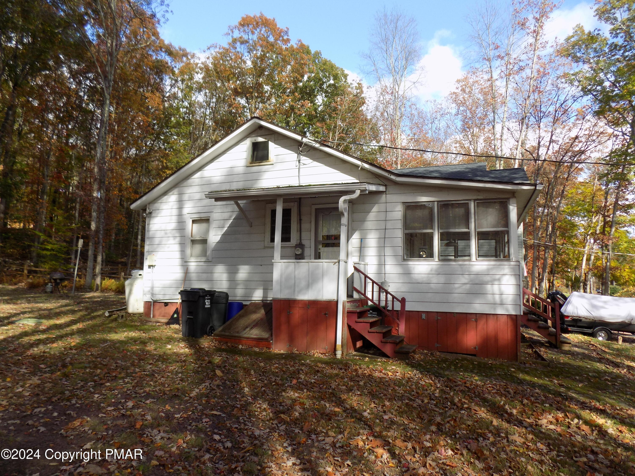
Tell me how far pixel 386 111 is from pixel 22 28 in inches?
844

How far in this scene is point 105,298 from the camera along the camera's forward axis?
54.5ft

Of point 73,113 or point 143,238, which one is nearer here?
point 73,113

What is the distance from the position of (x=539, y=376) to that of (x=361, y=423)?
4418 mm

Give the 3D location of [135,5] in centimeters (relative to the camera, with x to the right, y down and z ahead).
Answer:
(-1119, -1433, 2362)

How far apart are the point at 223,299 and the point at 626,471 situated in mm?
8621

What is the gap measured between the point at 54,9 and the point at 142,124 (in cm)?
851

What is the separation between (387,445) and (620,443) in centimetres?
287

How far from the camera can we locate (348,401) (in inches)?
222

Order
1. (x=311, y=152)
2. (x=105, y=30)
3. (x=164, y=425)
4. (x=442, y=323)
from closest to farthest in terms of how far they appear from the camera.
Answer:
(x=164, y=425), (x=442, y=323), (x=311, y=152), (x=105, y=30)

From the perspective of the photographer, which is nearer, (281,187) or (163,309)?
(281,187)

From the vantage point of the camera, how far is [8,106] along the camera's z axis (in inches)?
838

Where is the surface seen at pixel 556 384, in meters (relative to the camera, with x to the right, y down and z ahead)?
(4.26, 2.61, 6.84)

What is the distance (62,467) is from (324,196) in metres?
7.87

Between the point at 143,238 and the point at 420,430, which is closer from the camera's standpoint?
the point at 420,430

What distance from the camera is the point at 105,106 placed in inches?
811

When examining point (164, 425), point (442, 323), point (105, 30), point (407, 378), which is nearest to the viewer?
point (164, 425)

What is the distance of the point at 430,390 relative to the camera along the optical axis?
620 cm

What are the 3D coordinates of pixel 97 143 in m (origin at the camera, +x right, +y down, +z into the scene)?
(-13.94, -5.99, 24.27)

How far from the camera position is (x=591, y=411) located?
18.2 ft

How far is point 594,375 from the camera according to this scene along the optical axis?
7.77 m

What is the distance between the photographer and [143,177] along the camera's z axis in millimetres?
32219

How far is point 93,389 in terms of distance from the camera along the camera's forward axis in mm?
5598
